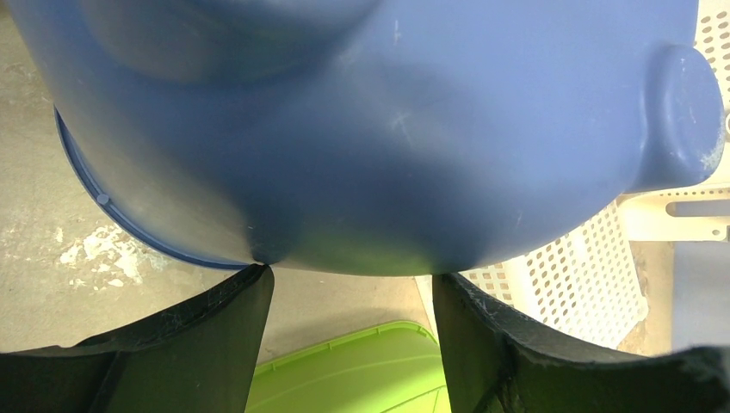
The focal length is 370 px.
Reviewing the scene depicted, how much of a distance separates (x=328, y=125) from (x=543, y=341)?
60mm

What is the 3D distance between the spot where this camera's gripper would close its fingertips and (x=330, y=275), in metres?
0.194

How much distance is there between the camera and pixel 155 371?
0.066 meters

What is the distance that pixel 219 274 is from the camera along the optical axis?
0.288m

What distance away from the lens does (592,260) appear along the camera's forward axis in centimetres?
38.0

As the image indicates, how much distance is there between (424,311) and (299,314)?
0.140 metres

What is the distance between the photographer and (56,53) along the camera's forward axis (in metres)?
0.076

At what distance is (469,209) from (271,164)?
0.135 ft

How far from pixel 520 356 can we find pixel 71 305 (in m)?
0.286

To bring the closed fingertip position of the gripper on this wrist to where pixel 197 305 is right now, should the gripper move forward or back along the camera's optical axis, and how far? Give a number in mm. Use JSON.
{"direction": "back", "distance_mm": 53}

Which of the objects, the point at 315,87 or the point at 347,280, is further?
the point at 347,280

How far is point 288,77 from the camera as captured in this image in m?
0.061

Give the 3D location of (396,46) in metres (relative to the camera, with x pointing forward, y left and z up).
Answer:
(0.059, -0.004, 0.026)

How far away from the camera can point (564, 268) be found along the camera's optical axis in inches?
13.92

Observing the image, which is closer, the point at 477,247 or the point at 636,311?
the point at 477,247

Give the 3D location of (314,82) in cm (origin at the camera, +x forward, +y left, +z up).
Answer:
(6.1, 0.9, 2.1)

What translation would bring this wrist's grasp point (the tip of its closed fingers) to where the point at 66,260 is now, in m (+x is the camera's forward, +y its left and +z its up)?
(0.092, 0.192, -0.009)

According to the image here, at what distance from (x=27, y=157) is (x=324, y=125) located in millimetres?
268

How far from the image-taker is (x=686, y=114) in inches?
3.42

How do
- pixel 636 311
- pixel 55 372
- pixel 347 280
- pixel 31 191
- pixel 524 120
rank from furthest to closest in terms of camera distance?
pixel 636 311 > pixel 347 280 > pixel 31 191 > pixel 524 120 > pixel 55 372

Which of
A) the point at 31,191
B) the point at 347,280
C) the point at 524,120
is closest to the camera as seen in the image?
the point at 524,120

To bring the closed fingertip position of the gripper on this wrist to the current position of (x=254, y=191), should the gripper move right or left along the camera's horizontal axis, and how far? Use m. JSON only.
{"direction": "left", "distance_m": 0.018}

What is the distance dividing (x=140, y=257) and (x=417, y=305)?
0.255 m

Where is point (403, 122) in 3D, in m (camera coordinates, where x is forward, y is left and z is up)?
(0.065, -0.006, 0.015)

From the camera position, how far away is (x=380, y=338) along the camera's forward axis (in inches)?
13.18

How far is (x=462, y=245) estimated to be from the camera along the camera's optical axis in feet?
0.290

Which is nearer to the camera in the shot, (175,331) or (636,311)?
(175,331)
